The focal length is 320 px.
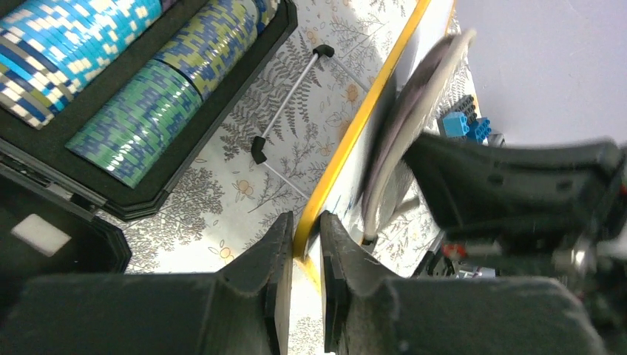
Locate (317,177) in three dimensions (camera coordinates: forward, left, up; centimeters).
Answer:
(34.8, -0.3, 0.3)

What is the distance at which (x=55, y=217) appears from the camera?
158 millimetres

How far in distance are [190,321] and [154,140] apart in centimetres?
17.3

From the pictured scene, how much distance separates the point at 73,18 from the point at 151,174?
8.6 cm

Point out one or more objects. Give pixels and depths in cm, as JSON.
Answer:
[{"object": "thin metal rod", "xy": [287, 98], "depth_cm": 32.0}]

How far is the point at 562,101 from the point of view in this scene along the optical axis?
61.1cm

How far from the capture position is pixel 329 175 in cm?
13.7

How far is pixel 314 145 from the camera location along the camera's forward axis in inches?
13.57

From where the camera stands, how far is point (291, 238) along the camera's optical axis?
11.8 cm

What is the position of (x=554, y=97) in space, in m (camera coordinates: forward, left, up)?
(0.614, -0.469, 0.163)

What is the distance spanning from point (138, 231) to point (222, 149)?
9.2cm

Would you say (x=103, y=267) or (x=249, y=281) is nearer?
(x=249, y=281)

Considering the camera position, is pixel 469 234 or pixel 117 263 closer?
pixel 117 263

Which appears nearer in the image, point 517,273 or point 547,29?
point 517,273

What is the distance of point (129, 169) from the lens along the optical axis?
17.3 centimetres

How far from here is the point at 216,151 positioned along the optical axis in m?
0.27

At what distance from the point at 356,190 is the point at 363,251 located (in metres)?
0.08

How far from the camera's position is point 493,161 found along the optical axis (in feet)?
0.62
